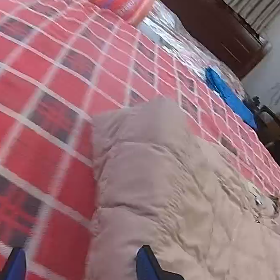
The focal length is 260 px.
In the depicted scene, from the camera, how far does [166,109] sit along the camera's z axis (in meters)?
0.232

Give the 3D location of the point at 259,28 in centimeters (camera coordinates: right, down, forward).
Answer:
(127.5, -116.7, 225.0)

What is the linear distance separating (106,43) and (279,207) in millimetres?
410

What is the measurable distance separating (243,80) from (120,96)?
9.033ft

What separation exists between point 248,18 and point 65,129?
8.692 feet

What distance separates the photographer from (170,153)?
0.203 meters

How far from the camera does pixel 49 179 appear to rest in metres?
0.178

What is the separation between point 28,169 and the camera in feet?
0.563

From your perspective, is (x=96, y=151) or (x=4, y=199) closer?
(x=4, y=199)

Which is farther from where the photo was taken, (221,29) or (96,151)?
(221,29)

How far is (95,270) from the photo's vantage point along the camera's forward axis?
0.146 metres

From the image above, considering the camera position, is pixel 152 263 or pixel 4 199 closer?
pixel 152 263

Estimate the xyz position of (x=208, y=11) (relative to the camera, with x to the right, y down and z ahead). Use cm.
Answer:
(74.0, -130.3, 229.3)

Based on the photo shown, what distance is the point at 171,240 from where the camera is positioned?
173mm

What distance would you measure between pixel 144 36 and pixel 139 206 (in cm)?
44.2

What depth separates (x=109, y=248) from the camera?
154 mm

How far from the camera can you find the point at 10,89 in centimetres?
20.4

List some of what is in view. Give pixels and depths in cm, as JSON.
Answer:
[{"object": "jacket", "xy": [185, 218], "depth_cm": 19.0}]
